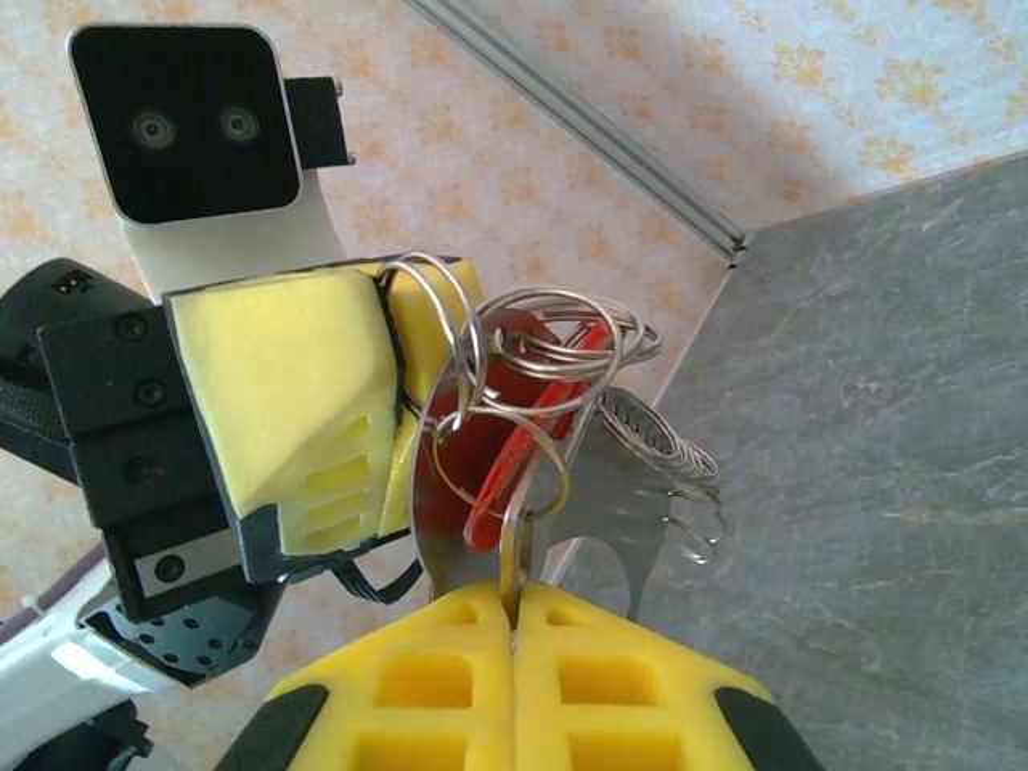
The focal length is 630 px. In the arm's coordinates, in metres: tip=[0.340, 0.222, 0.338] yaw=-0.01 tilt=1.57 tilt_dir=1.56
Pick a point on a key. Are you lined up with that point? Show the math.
Key: at (518, 421)
Where the gripper would land if it went straight down: (523, 616)
Offset right in the image ≈ 0.018 m
Offset up in the image ≈ 0.018 m
Image right, in the arm's axes = (cos(yaw), sin(yaw)) = (cos(-0.01), sin(-0.01)) = (1.000, -0.010)
Image up, in the arm's axes = (-sin(yaw), cos(yaw)) = (0.010, 1.000)
Move = offset right · image right + offset up · image up = 0.018 · (1.000, -0.010) + 0.018 · (0.010, 1.000) = (0.018, 0.018) m
Target = tip + move = (0.340, 0.222) + (0.018, 0.018) = (0.358, 0.240) m
Length of the move = √(0.018² + 0.018²) = 0.025 m
Lined up (within 0.02 m)? 0.025 ≥ 0.02, so no
